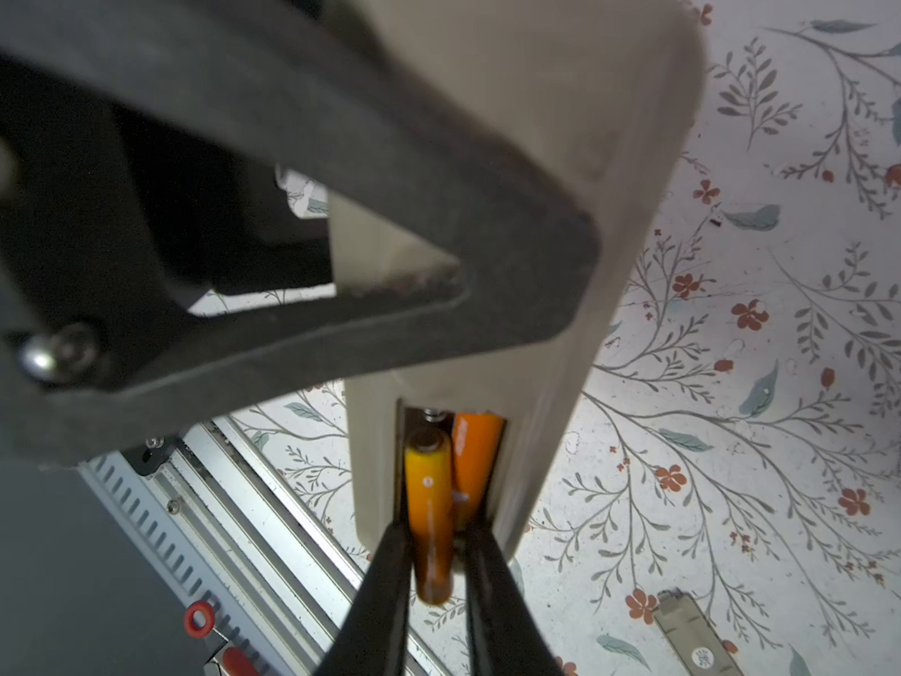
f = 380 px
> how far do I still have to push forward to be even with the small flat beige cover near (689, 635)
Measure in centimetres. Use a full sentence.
Measured along the approach axis, the fingertips are short of the small flat beige cover near (689, 635) by 5.6 centimetres.
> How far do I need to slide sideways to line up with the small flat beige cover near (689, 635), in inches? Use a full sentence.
The lateral shift required before the jaws line up with the small flat beige cover near (689, 635) is 5.7 inches to the right.
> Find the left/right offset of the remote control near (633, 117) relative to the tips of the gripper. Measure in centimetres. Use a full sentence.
The left/right displacement of the remote control near (633, 117) relative to the tool tip is 2.3 centimetres to the right.
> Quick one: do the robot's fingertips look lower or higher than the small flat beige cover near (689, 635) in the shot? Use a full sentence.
The robot's fingertips are higher in the shot.
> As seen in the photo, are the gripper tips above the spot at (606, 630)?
Yes.
